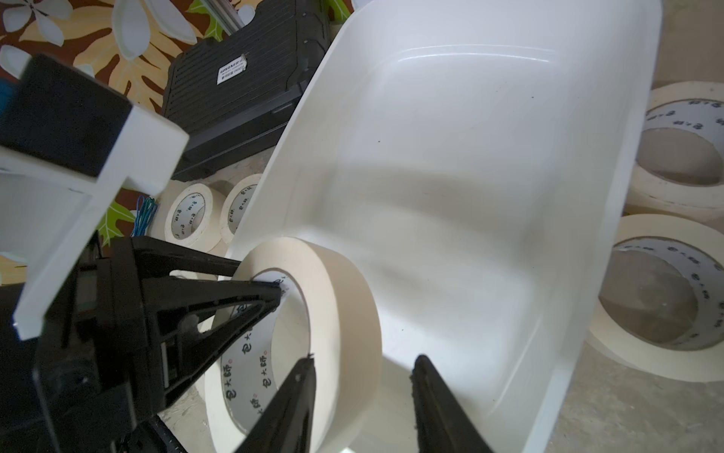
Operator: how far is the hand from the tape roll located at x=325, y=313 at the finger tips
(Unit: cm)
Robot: 3.5 centimetres
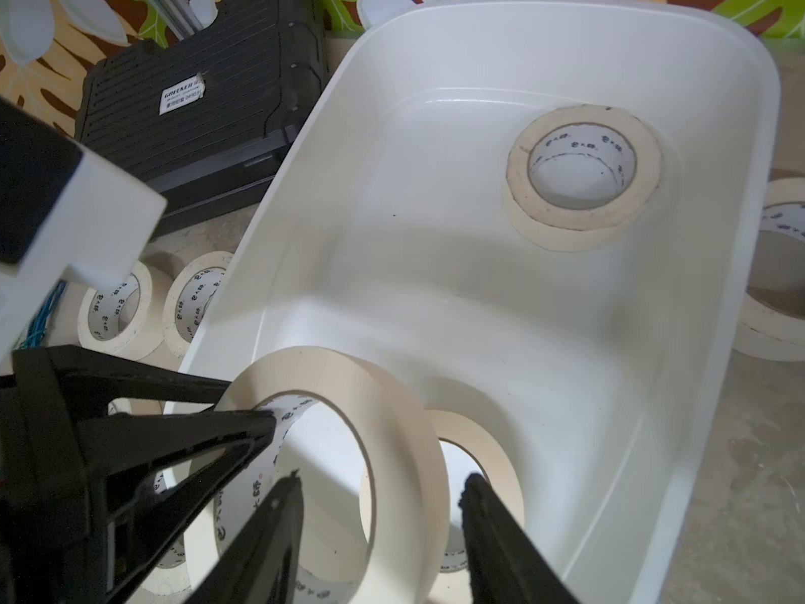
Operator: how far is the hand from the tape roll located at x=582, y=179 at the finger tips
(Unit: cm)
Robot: 33.1 centimetres
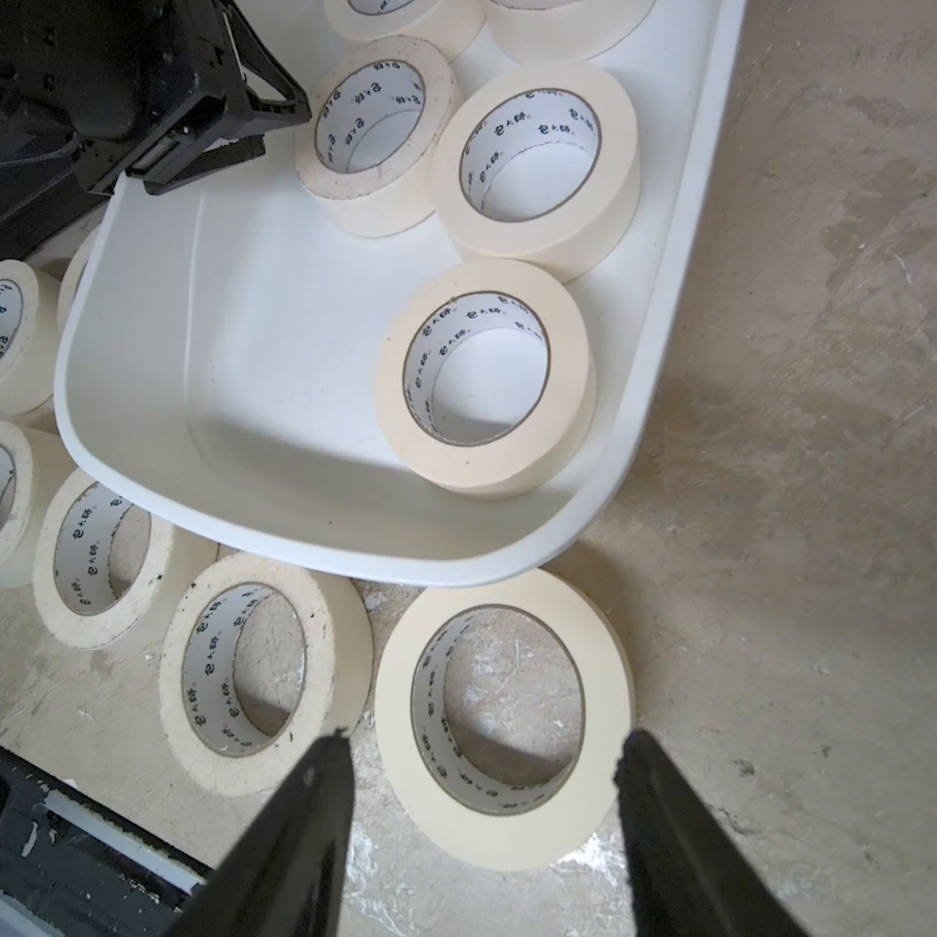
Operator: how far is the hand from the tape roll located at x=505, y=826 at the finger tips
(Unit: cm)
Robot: 15.8 centimetres
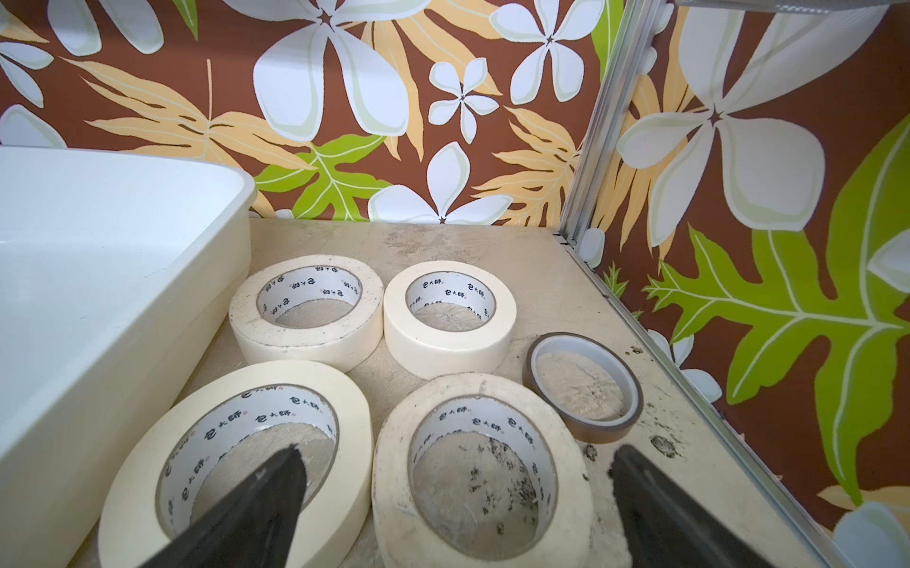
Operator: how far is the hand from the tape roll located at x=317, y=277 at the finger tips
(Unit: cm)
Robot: 25.0 centimetres
